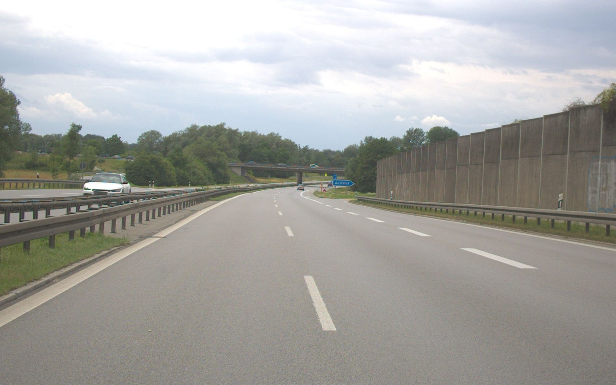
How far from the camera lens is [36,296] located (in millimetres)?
13884

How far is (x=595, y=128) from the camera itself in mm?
38704

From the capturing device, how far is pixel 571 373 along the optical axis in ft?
29.2

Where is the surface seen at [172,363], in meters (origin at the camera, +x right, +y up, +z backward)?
(-1.11, -1.45, -9.17)

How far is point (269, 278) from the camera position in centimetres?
1709

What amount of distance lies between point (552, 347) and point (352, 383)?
2793 mm

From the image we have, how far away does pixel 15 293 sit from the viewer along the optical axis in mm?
13413

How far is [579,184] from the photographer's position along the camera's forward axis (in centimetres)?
4036

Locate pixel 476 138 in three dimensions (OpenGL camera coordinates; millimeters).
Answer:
(9630, 2792, -61953)

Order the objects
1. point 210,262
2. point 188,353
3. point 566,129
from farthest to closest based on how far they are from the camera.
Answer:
point 566,129 > point 210,262 > point 188,353

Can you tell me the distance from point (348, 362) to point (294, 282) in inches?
284

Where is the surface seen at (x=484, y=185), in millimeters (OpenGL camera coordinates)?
(9557, 173, -58811)

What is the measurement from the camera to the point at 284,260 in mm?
20588

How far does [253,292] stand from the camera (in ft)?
49.1

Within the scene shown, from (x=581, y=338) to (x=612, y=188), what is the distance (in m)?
26.5

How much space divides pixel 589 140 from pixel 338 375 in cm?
3251

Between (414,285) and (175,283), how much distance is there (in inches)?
138

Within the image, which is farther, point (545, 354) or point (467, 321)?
point (467, 321)

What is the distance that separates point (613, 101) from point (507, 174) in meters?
18.3

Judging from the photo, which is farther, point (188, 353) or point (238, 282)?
point (238, 282)

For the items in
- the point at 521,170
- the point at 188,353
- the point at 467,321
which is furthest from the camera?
the point at 521,170

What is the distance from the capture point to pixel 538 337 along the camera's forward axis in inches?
429

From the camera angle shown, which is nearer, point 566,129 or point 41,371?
point 41,371
